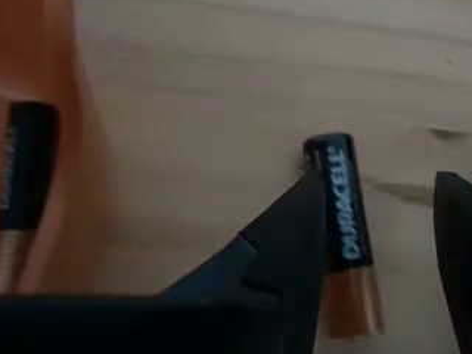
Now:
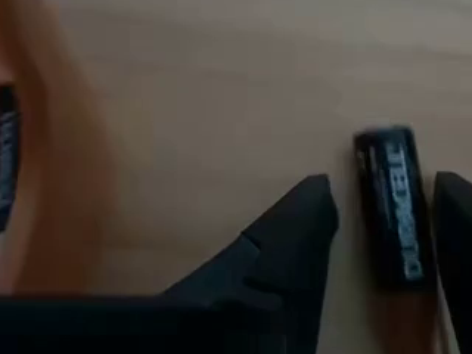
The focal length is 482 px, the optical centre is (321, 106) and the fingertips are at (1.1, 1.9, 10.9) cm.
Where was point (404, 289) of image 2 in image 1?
[345, 269]
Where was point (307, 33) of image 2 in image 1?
[272, 61]
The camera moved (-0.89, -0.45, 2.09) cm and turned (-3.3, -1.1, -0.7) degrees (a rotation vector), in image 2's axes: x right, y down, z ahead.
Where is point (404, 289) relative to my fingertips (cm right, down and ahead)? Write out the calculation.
Same point in image 1: (345, 269)
Lens distortion: small
Without the rotation = (345, 269) rotated by (3.3, 1.1, 0.7) degrees = (352, 239)
Parallax in x = 352 - 404 = -52 px
Pixels from centre = 352 - 321 = 31 px
Depth = (focal length * move right - pixels from centre * move ahead) / parallax = (482 * (-0.89) - 31 * 2.09) / (-52) = (-428.98 - 64.79) / (-52) = -493.77 / (-52) = 9.5 cm
Right of the camera = (x - centre x) * depth / focal length = (404 - 321) * 9.5 / 482 = 1.6 cm
Down from the camera = (y - centre y) * depth / focal length = (289 - 106) * 9.5 / 482 = 3.6 cm
Offset = (right, down, depth) - fingertips = (1.6, 3.6, 9.5) - (1.1, 1.9, 10.9) = (0.5, 1.7, -1.4) cm
Between the fingers? maybe
